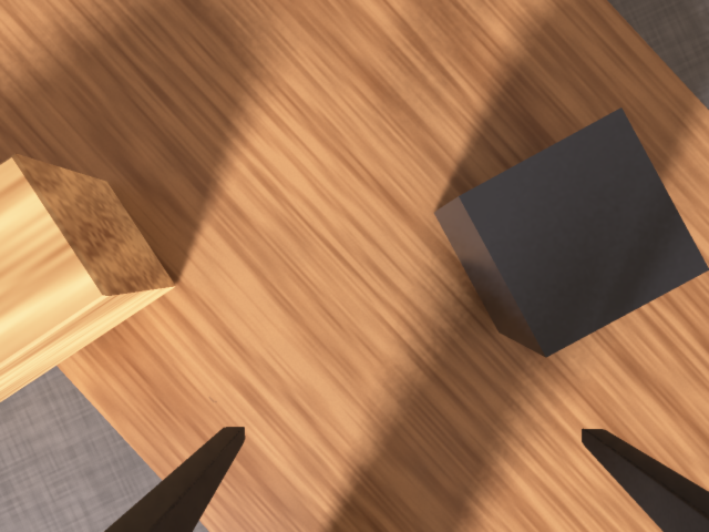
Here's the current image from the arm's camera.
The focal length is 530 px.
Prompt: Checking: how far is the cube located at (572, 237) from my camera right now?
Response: 160 millimeters

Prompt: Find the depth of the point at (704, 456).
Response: 216 millimeters

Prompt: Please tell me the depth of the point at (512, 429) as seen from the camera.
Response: 217 millimeters

